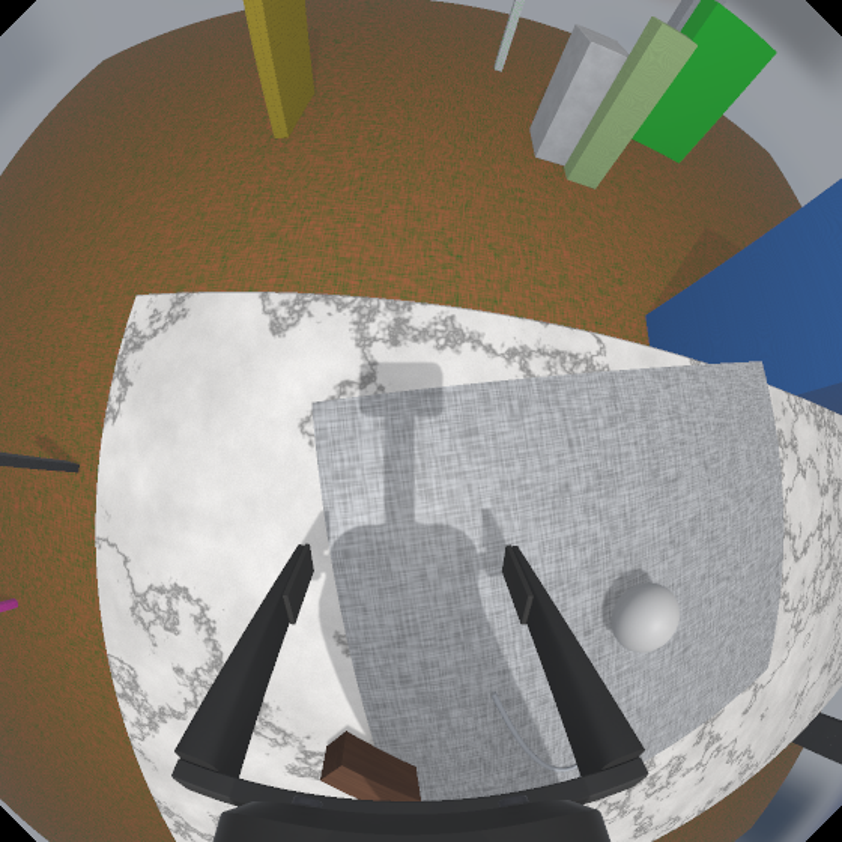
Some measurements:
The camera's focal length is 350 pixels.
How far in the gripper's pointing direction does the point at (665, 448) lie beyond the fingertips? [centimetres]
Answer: 6.7 centimeters
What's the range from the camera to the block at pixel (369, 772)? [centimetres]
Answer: 12.3 centimeters
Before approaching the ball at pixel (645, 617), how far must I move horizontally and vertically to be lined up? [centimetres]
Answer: Right 12.4 centimeters, down 5.1 centimeters
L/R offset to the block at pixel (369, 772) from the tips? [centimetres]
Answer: Left 2.4 centimeters
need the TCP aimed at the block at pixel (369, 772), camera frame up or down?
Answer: Down
